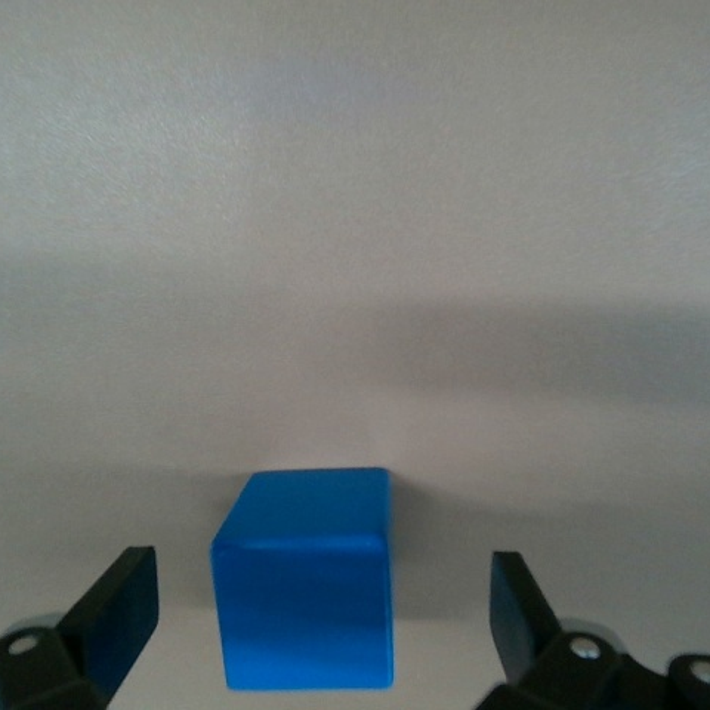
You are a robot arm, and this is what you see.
Hey, is the royal blue matte cube within 2 cm of your fingertips right now? Format: JSON
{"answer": true}
